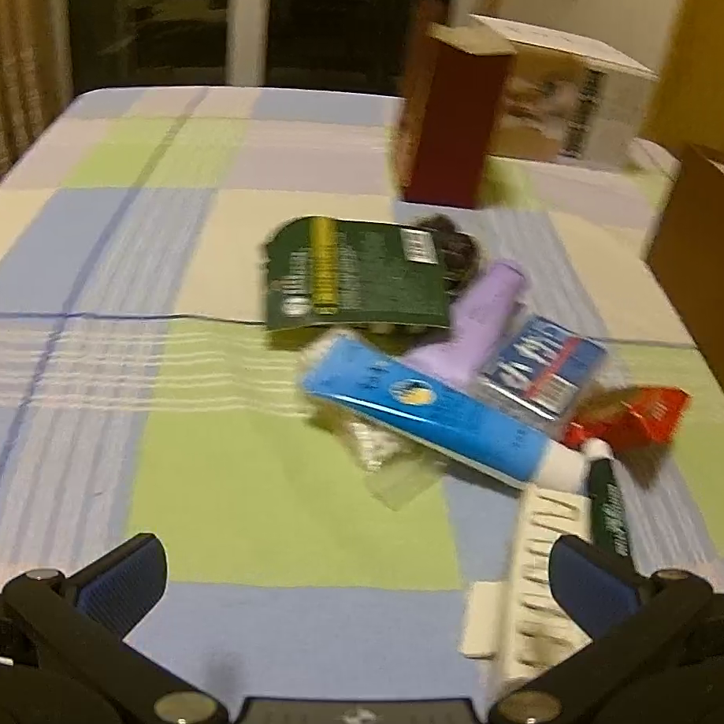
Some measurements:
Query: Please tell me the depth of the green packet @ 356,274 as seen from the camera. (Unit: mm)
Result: approximately 350 mm
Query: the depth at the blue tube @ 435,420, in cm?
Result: approximately 27.7 cm
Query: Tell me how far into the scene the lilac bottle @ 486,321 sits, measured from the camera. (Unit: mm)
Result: approximately 352 mm
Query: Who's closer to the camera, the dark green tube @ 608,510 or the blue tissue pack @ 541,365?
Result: the dark green tube
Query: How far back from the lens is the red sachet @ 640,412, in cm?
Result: approximately 27.9 cm
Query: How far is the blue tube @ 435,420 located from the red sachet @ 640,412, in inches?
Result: approximately 4.3 in
